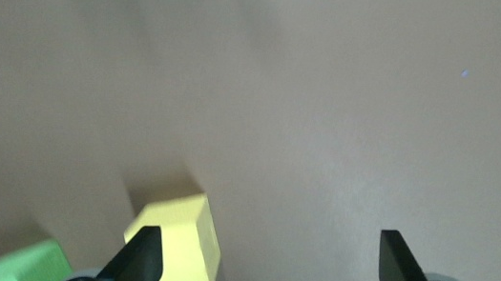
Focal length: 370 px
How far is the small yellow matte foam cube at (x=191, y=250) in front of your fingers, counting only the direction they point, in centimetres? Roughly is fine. 12
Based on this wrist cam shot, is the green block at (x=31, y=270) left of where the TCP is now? yes
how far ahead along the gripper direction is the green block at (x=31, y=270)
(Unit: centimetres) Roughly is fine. 14
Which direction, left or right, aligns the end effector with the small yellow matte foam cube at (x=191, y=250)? left
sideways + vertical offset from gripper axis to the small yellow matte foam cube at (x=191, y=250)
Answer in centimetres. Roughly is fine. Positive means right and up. -7, -6
